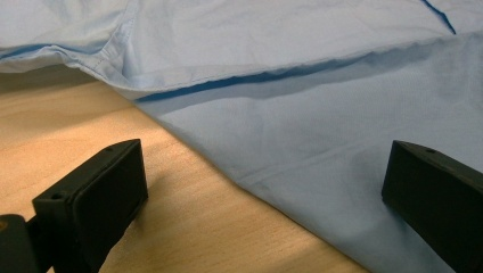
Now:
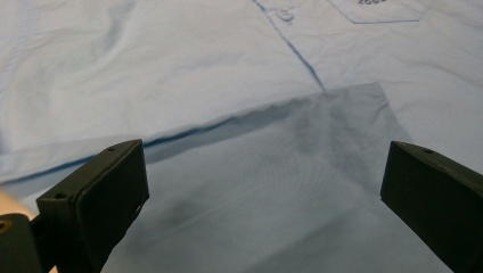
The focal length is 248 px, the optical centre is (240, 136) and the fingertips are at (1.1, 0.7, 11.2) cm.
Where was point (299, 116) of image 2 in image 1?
[442, 58]
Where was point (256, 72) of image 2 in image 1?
[381, 16]
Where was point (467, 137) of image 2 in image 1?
out of view
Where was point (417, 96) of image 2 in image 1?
out of view
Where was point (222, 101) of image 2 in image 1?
[347, 42]
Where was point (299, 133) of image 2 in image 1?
[440, 77]
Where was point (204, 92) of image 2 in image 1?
[327, 32]
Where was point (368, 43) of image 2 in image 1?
out of view
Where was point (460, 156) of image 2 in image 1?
out of view
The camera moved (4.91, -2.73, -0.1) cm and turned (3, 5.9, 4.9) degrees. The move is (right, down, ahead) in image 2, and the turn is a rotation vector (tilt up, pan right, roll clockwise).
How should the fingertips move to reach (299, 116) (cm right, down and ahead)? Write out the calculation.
In image 1: (442, 58)
Lens distortion: small
Corrected for the turn = (442, 58) rotated by (-3, -5.9, -4.9) degrees = (394, 63)
Shift in x = 394 − 299 = 95 px
Pixels from centre = 394 − 240 = 154 px
Depth = (focal length × move right − pixels from centre × move ahead) ÷ shift = (248 × 4.91 − 154 × (-0.1)) ÷ 95 = (1217.68 − (-15.4)) ÷ 95 = 1233.08 ÷ 95 = 13.0 cm
Right of the camera = (x − centre x) × depth ÷ focal length = (299 − 240) × 13.0 ÷ 248 = 3.1 cm
Down from the camera = (y − centre y) × depth ÷ focal length = (116 − 136) × 13.0 ÷ 248 = -1.0 cm
From the fingertips = (right, down, depth) − fingertips = (3.1, -1.0, 13.0) − (1.1, 0.7, 11.2) = (2.0, -1.7, 1.8) cm
Would closing now pinch that exact spot? no
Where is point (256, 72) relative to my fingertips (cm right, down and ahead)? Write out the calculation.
In image 1: (381, 16)
Lens distortion: small
Corrected for the turn = (381, 16) rotated by (-3, -5.9, -4.9) degrees = (337, 27)
Shift in x = 337 − 256 = 81 px
Pixels from centre = 337 − 240 = 97 px
Depth = (focal length × move right − pixels from centre × move ahead) ÷ shift = (248 × 4.91 − 97 × (-0.1)) ÷ 81 = (1217.68 − (-9.7)) ÷ 81 = 1227.38 ÷ 81 = 15.2 cm
Right of the camera = (x − centre x) × depth ÷ focal length = (256 − 240) × 15.2 ÷ 248 = 1.0 cm
Down from the camera = (y − centre y) × depth ÷ focal length = (72 − 136) × 15.2 ÷ 248 = -3.9 cm
From the fingertips = (right, down, depth) − fingertips = (1.0, -3.9, 15.2) − (1.1, 0.7, 11.2) = (-0.1, -4.6, 4.0) cm
Would closing now pinch that exact spot? no
